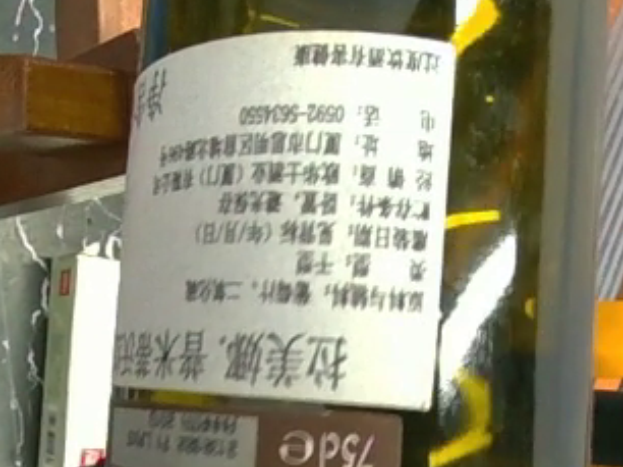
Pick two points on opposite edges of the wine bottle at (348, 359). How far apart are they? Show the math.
True size: about 6.1 cm
Endpoints: (116, 348), (590, 371)
Size in pixels = sqrt((590 - 116)^2 + (371 - 348)^2) = 475 px
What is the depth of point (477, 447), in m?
0.103
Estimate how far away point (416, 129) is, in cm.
10.2
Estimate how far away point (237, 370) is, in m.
0.101
